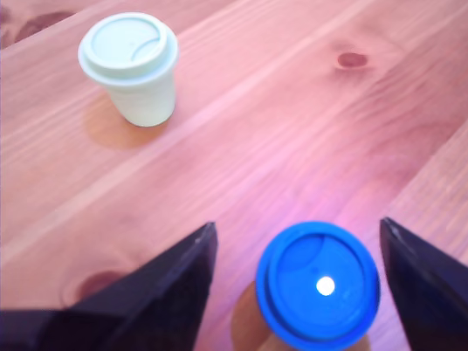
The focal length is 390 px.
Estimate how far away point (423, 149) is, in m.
0.188
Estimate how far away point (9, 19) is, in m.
0.207
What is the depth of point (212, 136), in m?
0.181
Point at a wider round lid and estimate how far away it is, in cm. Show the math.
Position in the image: (318, 280)
Endpoints: (256, 285), (378, 285)
Size in the image = 378 − 256 = 122 px
Real size ≈ 3.6 cm
Depth = focal length × real size / size in the image = 390 × 3.6 / 122 = 11.5 cm
